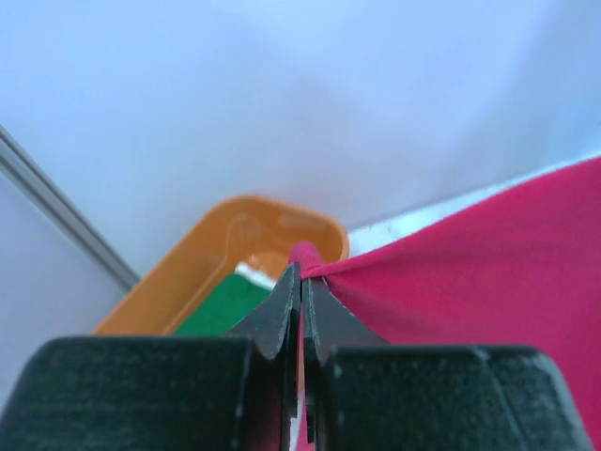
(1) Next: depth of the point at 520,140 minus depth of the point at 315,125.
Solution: About 11.1cm further away.
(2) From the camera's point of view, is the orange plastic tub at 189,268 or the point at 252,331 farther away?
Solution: The more distant is the orange plastic tub at 189,268.
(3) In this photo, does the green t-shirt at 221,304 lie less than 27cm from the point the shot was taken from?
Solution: no
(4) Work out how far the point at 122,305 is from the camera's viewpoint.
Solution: I'd estimate 54.8cm.
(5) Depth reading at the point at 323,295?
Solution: Looks like 10.9cm.
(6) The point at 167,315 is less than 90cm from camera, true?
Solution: yes
